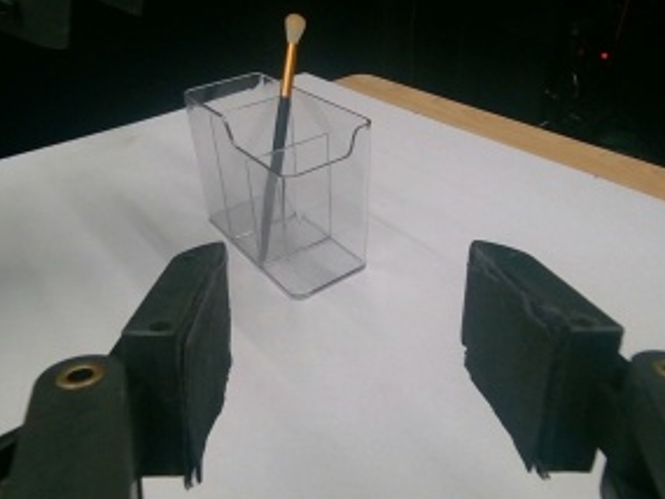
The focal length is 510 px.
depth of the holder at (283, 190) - 0.267 metres
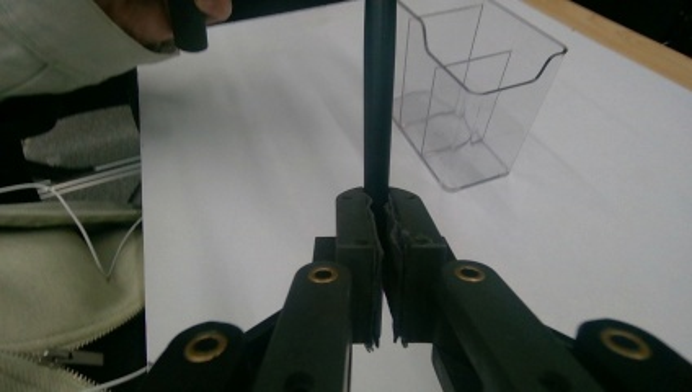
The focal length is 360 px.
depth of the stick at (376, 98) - 0.078 metres
